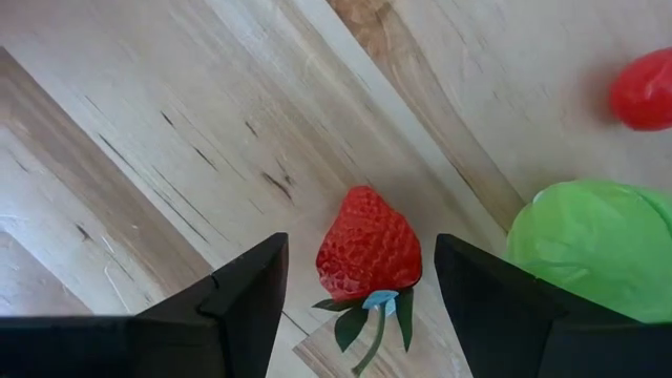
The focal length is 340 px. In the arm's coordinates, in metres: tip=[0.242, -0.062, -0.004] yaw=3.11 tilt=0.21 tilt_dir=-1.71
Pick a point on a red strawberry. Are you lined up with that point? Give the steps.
Red strawberry: at (369, 249)
Spot straight below the gripper: (370, 251)
Gap right in the image ≈ -0.002 m
Gap up in the image ≈ 0.005 m
Image right, in the arm's axes = (cos(yaw), sin(yaw)) = (cos(3.11), sin(3.11)) = (-1.000, 0.032)
Image up, in the arm's axes = (-sin(yaw), cos(yaw)) = (-0.032, -1.000)
Move = gap right × image right + gap up × image up = -0.002 × (-1.000, 0.032) + 0.005 × (-0.032, -1.000) = (0.002, -0.005) m
Goal = tip + move = (0.242, -0.062) + (0.002, -0.005) = (0.244, -0.067) m
Length of the move = √(0.002² + (-0.005)²) = 0.005 m
Lined up (within 0.02 m)? 0.005 < 0.02, so yes
